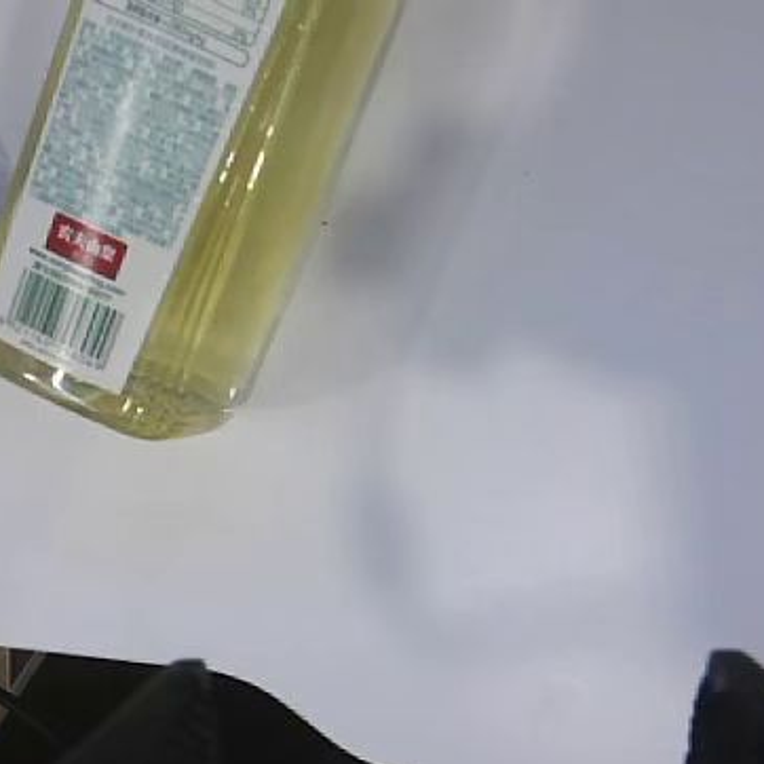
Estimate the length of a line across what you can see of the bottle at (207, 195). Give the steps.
Physical size: about 7.0 cm
Edges: (33, 128), (311, 235)
Apparent size = sqrt((311 - 33)^2 + (235 - 128)^2) = 298 px
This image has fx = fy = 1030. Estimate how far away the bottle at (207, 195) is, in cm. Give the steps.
Distance = focal length * physical size / apparent size = 1030 * 7.0 / 298 = 24.2 cm
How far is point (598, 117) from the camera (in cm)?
27.3
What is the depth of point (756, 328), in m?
0.275
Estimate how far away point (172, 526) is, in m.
0.307
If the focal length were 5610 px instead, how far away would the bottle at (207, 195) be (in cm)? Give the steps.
Distance = focal length * physical size / apparent size = 5610 * 7.0 / 298 = 131.8 cm
